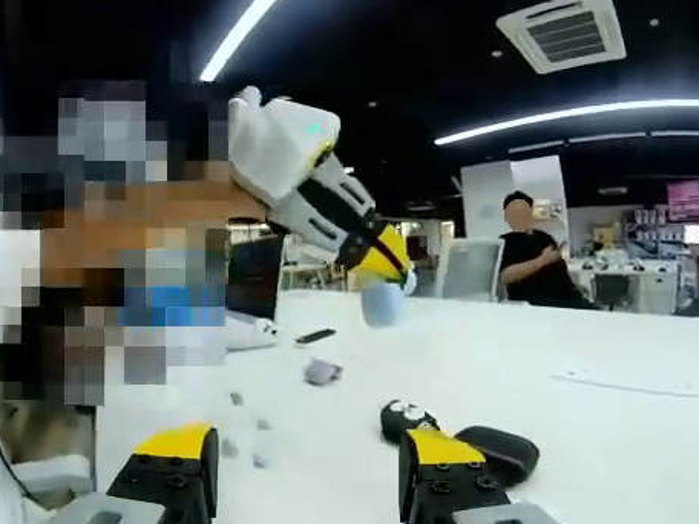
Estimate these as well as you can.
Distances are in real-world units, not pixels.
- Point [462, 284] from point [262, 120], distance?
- ~1.5 metres.
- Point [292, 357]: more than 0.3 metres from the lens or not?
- Yep.
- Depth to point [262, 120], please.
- ~0.2 metres.
